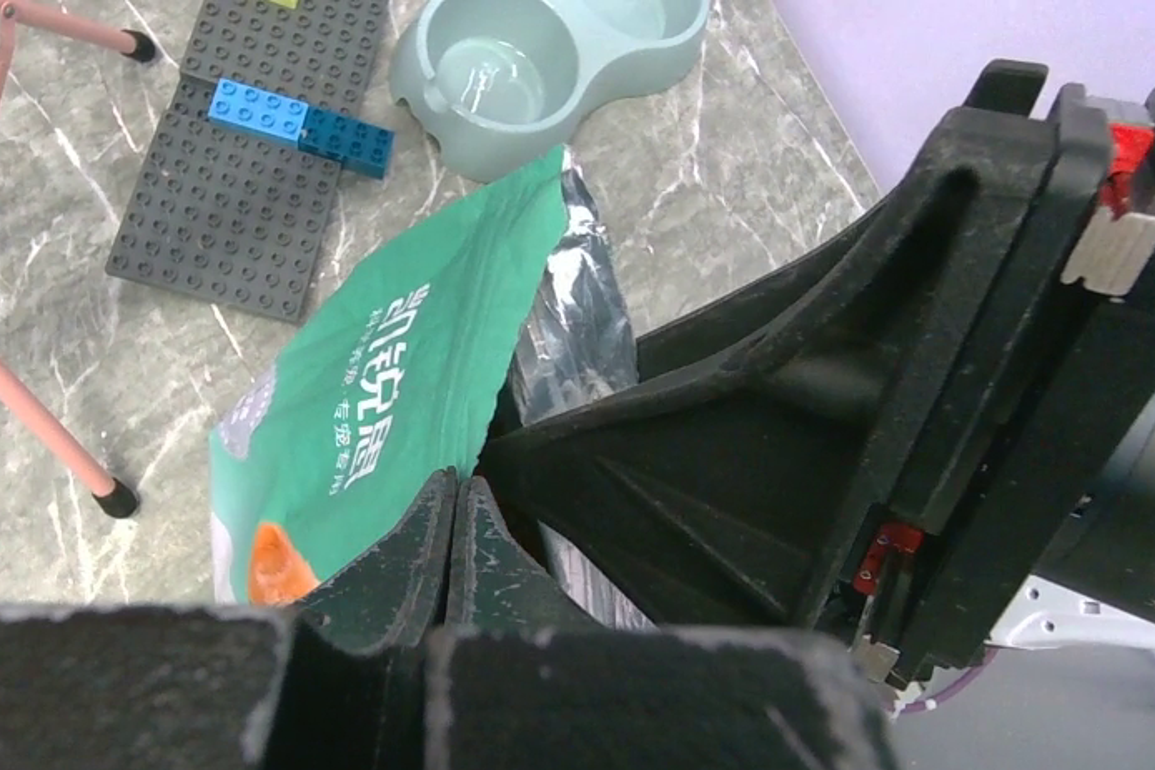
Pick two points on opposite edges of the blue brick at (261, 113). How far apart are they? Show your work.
Physical size ≈ 6.2 cm
Endpoints: (214, 99), (302, 125)
Size in pixels = √((302 - 214)² + (125 - 99)²) = 92 px
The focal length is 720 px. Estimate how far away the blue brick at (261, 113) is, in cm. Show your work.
Distance = focal length · physical size / size in pixels = 720 · 6.2 / 92 = 48.5 cm
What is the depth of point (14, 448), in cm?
45.6
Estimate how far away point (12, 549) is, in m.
0.445
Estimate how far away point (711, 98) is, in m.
0.657
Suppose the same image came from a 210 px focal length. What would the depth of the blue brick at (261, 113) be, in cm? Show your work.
Distance = focal length · physical size / size in pixels = 210 · 6.2 / 92 = 14.2 cm
